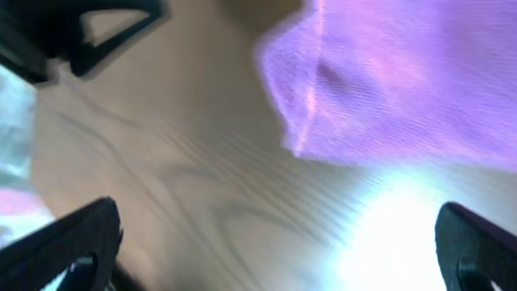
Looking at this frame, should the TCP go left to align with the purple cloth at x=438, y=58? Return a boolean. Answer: False
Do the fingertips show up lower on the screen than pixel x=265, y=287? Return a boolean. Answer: False.
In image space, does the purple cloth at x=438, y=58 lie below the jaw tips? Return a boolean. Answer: False.
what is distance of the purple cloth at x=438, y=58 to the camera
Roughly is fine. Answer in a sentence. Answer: Along the camera's viewing axis, the purple cloth at x=438, y=58 is 8 inches out.
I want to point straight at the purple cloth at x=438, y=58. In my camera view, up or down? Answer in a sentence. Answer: To aim directly at the purple cloth at x=438, y=58, the end effector must shift, in its own camera frame, up.
